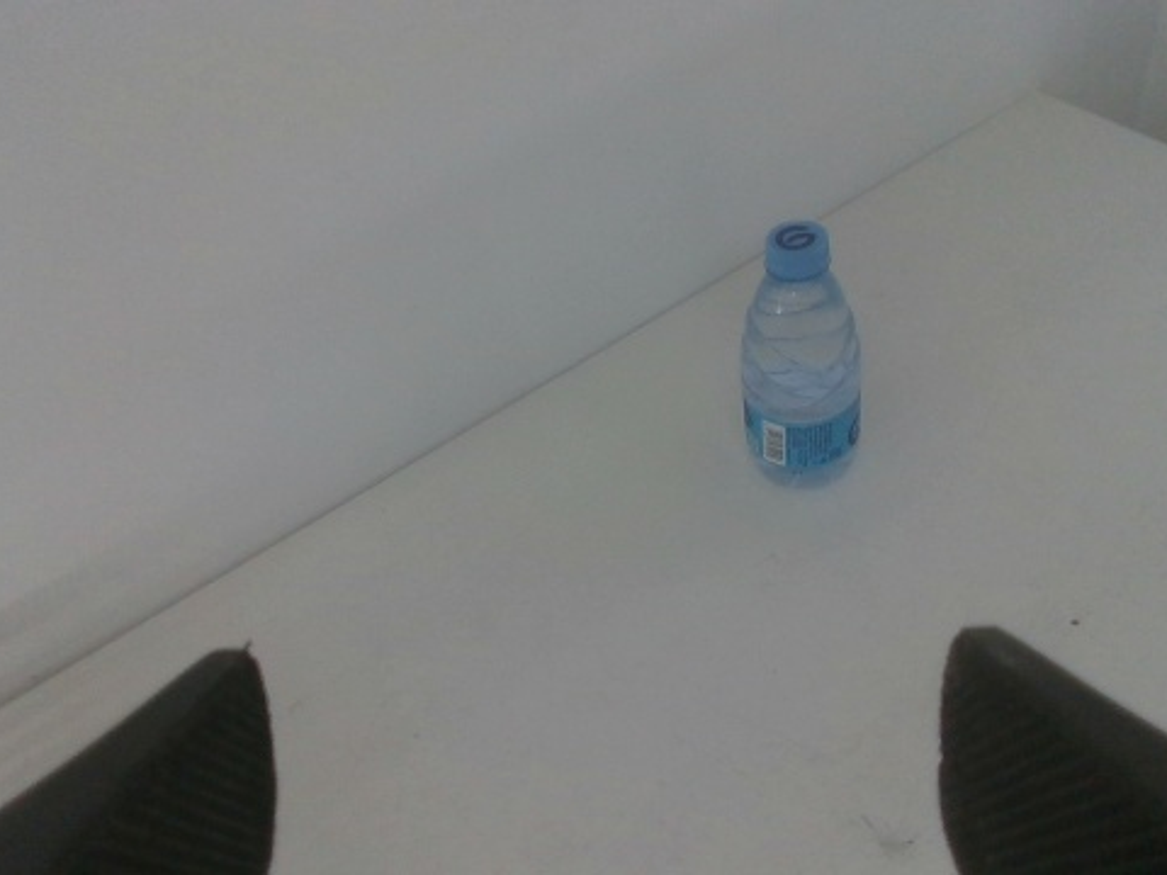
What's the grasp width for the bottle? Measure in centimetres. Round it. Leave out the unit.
6
